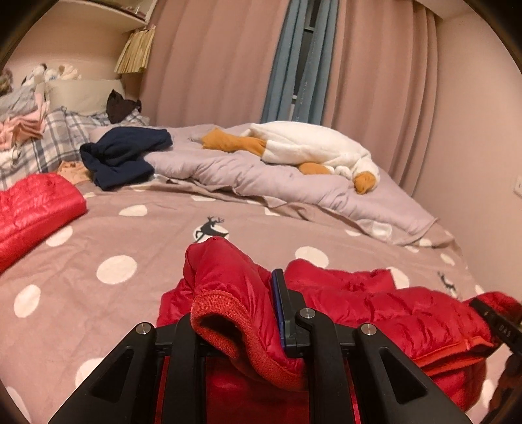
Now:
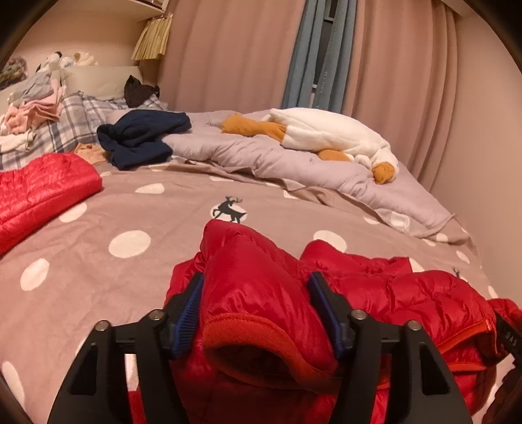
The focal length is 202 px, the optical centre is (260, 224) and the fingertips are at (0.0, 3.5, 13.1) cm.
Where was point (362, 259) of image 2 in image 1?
[344, 274]
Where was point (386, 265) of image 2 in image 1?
[368, 279]
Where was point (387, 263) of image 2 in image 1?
[369, 276]
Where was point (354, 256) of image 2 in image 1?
[335, 272]
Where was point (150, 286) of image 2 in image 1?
[138, 312]
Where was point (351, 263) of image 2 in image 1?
[332, 279]
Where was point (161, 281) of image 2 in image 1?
[149, 307]
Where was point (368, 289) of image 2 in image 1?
[345, 301]
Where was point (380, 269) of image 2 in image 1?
[362, 283]
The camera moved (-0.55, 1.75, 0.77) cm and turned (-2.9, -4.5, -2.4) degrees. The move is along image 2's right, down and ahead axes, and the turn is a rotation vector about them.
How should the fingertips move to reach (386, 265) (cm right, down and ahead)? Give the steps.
Same point in image 1: (368, 279)
Lens distortion: too large to triangulate
Estimated depth: about 25.9 cm
Right of the camera: about 19.1 cm
Down from the camera: about 6.2 cm
Offset = (right, down, depth) - fingertips = (19.1, 6.2, 25.9) - (0.0, 3.5, 13.1) = (19.1, 2.7, 12.8) cm
Between the fingers? no
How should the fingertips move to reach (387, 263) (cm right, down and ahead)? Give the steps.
Same point in image 1: (369, 276)
Lens distortion: too large to triangulate
Estimated depth: about 26.6 cm
Right of the camera: about 19.8 cm
Down from the camera: about 6.1 cm
Offset = (right, down, depth) - fingertips = (19.8, 6.1, 26.6) - (0.0, 3.5, 13.1) = (19.8, 2.6, 13.5) cm
Between the fingers? no
